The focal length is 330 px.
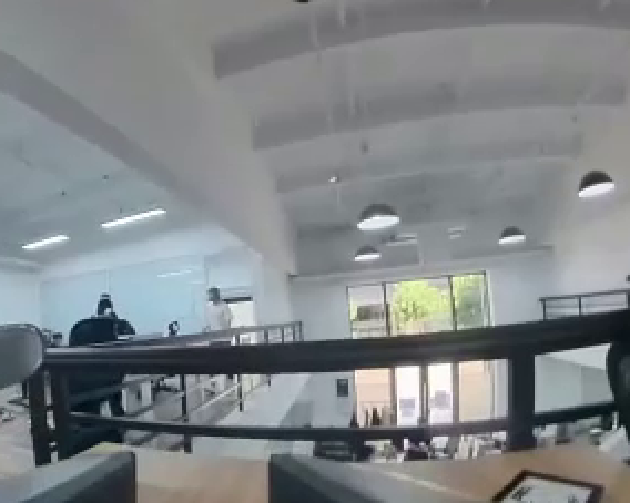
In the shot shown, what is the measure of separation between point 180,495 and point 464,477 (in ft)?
1.75

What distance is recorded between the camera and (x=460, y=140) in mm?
5008

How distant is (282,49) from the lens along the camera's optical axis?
302.3 cm

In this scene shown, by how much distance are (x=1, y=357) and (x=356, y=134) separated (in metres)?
4.78

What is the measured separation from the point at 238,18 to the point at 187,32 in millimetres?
461

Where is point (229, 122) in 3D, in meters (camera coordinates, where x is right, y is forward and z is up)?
(-0.877, 3.589, 1.457)

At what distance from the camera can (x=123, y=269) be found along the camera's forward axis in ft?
15.77

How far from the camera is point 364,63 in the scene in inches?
136.87

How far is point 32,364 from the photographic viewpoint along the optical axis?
0.347 ft

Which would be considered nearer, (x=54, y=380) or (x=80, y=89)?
(x=54, y=380)

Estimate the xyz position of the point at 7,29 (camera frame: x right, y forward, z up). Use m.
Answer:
(-1.072, 0.815, 0.941)

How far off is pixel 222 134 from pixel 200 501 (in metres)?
3.36

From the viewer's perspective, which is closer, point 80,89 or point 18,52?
point 18,52

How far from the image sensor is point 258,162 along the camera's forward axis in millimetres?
4601

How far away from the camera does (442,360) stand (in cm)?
78.7

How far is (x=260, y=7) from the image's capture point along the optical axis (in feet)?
8.43

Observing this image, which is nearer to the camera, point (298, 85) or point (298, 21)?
point (298, 21)

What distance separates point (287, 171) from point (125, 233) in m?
2.88

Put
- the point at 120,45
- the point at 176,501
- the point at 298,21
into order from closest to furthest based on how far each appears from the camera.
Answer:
the point at 176,501
the point at 120,45
the point at 298,21

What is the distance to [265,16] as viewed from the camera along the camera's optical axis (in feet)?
8.80

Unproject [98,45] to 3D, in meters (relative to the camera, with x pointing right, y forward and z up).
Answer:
(-1.050, 1.412, 1.174)

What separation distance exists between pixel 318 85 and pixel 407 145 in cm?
183.2

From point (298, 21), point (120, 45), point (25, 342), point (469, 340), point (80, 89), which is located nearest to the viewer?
point (25, 342)
